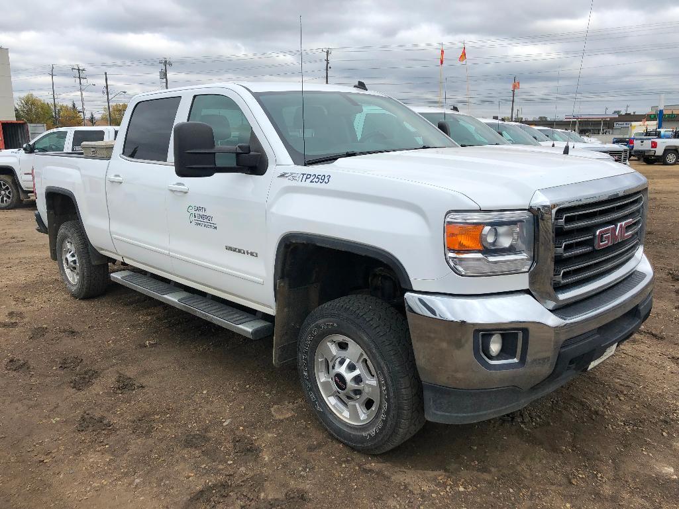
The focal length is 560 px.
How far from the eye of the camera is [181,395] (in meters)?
3.88

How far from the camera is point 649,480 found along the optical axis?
286 cm

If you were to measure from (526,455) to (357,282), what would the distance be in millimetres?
1378

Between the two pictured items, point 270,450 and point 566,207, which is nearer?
point 566,207

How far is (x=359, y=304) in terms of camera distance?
9.77 feet

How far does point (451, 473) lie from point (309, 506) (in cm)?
77

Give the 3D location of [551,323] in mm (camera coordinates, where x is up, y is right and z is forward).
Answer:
(-308, 948, 2521)

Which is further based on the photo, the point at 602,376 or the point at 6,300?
the point at 6,300

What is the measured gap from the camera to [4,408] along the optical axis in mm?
3711

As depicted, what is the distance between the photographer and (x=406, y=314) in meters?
2.72

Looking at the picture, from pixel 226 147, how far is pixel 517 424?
242cm

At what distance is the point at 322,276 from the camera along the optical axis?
3.47 meters

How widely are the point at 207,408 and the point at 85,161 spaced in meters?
3.00

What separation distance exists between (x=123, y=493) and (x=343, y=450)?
1164mm

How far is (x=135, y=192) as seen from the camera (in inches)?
181

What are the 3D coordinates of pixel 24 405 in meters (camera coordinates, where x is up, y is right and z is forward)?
(-1.01, -2.10, 3.76)

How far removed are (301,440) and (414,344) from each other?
110 cm

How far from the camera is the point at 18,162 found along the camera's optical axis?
533 inches

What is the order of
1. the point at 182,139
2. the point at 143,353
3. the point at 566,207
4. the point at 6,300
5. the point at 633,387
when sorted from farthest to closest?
the point at 6,300 > the point at 143,353 > the point at 633,387 > the point at 182,139 > the point at 566,207

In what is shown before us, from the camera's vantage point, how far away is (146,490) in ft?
9.34

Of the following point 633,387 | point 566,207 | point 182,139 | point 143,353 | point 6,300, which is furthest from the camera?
point 6,300

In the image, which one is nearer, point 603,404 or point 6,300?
point 603,404

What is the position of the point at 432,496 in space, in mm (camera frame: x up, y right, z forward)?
(-1186, 455, 2766)
